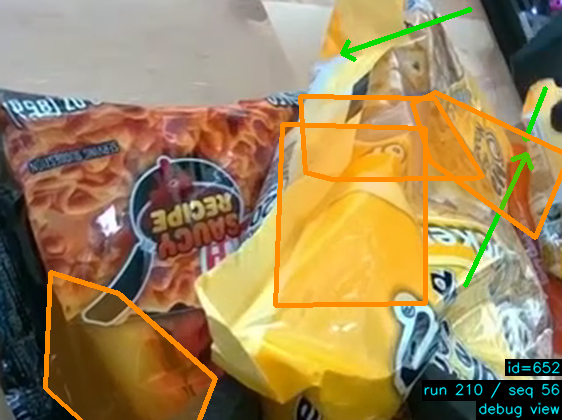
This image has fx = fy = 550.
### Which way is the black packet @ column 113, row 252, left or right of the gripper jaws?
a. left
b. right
a.

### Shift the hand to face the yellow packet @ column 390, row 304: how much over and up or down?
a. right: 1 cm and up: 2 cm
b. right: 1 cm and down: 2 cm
a.

